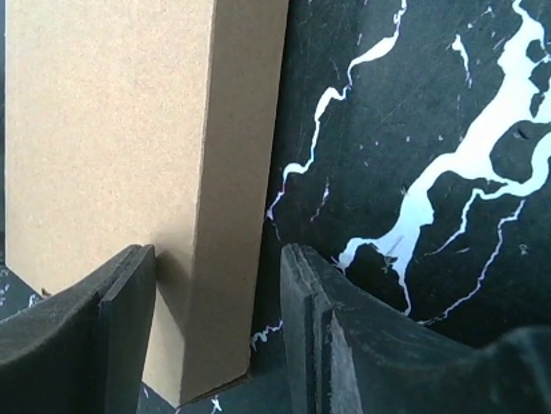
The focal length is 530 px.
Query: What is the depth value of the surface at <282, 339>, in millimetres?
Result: 164 millimetres
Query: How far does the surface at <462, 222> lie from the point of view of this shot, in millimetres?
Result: 121 millimetres
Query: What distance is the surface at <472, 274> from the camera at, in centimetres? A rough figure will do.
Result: 12 centimetres
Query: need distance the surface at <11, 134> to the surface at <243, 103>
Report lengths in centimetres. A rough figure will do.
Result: 13 centimetres
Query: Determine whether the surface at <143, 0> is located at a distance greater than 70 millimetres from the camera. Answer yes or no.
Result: yes
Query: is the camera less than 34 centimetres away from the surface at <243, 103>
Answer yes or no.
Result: yes
